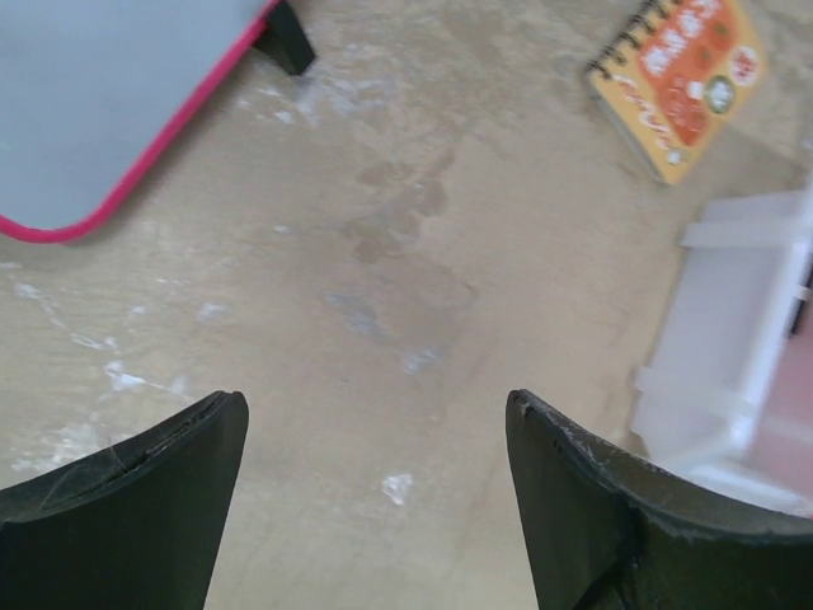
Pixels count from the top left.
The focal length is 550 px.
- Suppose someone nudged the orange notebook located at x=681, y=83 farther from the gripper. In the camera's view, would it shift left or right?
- right
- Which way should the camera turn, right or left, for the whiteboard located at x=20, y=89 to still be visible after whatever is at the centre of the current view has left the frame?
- left
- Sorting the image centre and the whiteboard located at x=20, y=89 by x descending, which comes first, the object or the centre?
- the centre
